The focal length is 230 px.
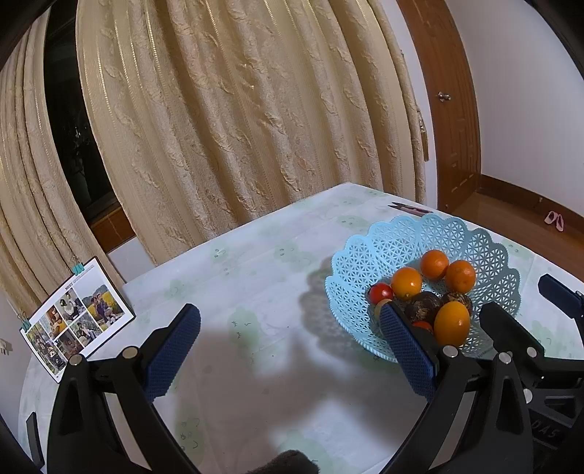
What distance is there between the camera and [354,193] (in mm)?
517

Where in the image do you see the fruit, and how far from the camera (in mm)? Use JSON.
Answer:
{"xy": [452, 323], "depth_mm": 145}

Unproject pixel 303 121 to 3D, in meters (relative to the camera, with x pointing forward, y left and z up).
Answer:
(0.721, -0.047, 0.426)

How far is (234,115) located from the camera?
0.622 meters

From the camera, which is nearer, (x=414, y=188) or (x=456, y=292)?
(x=456, y=292)

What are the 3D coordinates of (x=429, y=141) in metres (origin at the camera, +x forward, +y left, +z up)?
(1.104, -0.871, 0.618)

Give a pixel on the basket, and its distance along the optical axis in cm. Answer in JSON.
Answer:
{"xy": [394, 241], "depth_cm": 28.0}

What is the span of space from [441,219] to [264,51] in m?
0.739

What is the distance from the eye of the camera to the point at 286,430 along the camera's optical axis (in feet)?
0.483

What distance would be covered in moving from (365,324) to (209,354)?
19.0cm

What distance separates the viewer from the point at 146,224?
576 millimetres

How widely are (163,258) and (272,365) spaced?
0.586 metres

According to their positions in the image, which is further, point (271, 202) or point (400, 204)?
point (271, 202)

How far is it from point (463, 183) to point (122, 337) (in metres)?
2.294

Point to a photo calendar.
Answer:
(75, 321)

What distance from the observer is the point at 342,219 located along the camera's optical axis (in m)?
0.430

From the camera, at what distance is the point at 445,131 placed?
1155 mm

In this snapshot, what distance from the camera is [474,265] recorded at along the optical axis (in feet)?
0.672

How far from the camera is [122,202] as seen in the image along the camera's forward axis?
1.595 ft

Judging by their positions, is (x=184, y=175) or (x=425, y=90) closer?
(x=184, y=175)
